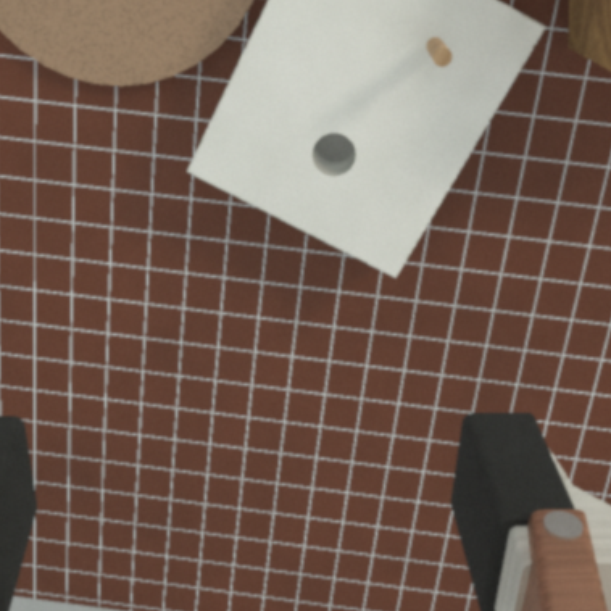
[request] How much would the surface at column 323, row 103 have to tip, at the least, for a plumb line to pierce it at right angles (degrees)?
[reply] approx. 0°
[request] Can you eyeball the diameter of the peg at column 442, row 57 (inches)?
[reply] approx. 0.2 inches
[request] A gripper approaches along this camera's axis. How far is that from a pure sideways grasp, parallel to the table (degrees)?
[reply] approx. 68°
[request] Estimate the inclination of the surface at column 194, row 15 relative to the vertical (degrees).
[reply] approx. 90°
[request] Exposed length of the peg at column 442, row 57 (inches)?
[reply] approx. 1.0 inches
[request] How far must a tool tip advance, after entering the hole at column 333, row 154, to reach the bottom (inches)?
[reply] approx. 0.7 inches
